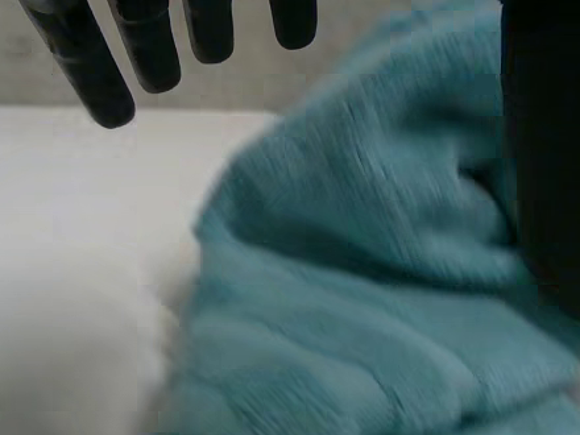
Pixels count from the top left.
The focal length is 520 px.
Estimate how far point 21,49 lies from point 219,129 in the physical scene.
0.27 meters.
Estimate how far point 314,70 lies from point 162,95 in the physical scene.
0.34 meters.
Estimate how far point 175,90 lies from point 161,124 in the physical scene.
0.10 meters.
